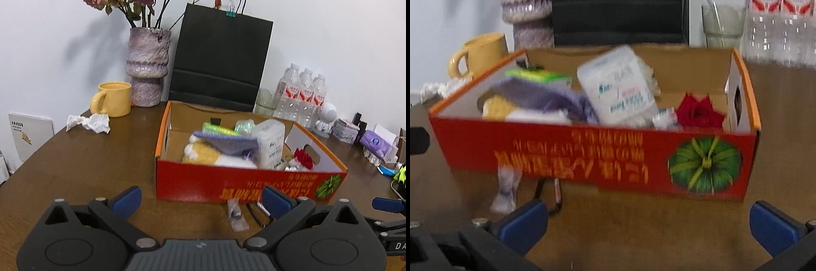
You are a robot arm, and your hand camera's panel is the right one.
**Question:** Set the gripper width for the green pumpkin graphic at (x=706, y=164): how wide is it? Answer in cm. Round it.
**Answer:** It's about 6 centimetres across.

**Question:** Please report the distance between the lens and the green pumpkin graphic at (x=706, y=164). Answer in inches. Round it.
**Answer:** The camera is 10 inches from the green pumpkin graphic at (x=706, y=164).

